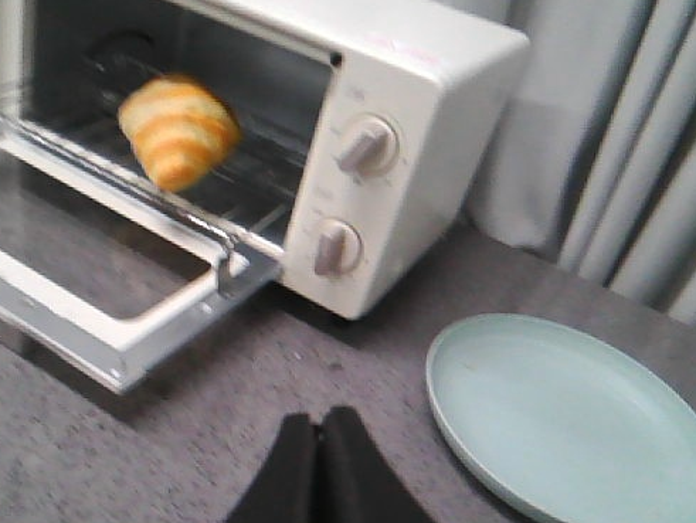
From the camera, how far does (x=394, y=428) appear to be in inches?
17.26

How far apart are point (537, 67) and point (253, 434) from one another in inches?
17.30

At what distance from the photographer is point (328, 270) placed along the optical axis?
0.46 meters

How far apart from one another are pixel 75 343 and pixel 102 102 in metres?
0.32

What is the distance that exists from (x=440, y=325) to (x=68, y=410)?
11.23 inches

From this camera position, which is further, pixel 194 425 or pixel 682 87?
pixel 682 87

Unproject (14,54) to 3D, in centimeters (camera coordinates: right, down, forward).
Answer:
(-25.7, -16.0, 53.5)

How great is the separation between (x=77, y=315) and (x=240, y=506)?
35.0 centimetres

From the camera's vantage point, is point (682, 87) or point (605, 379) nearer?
point (605, 379)

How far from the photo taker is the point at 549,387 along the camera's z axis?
0.51m

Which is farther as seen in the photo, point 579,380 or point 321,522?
point 579,380

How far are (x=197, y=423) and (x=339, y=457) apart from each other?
32.6 cm

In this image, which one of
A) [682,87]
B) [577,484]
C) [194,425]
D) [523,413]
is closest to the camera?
[194,425]

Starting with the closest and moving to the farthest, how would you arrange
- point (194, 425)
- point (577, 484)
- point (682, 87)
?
point (194, 425)
point (577, 484)
point (682, 87)

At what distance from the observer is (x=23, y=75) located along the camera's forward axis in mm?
546

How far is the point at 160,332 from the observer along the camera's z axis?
1.334 ft

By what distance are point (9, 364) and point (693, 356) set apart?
537 millimetres

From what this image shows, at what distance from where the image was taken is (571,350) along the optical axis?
0.54m

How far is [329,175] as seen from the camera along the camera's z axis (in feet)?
1.43

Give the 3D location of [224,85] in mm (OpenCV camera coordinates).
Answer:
(-125, -177, 702)

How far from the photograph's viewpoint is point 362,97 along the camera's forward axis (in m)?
0.41

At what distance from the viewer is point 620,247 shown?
0.66 metres

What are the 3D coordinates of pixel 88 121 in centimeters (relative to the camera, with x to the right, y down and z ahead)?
(-22.5, -12.1, 59.9)
